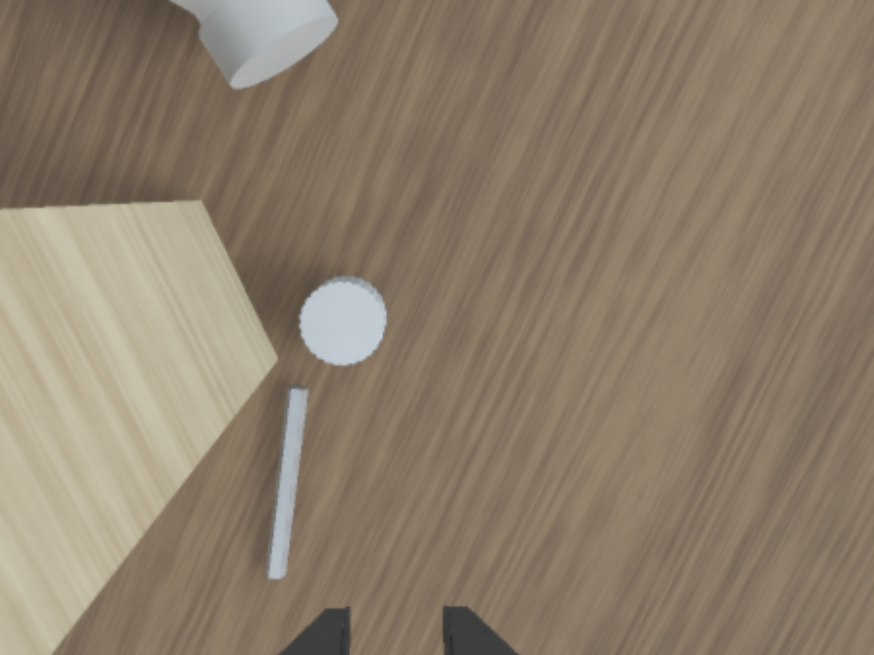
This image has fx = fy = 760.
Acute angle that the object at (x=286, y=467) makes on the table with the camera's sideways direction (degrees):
82°
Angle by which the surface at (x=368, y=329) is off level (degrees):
0°
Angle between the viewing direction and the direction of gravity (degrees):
10°
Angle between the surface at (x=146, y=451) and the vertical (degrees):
0°
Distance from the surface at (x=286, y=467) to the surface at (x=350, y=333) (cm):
4.7 centimeters
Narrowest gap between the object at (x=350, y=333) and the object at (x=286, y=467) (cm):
1.2 centimeters
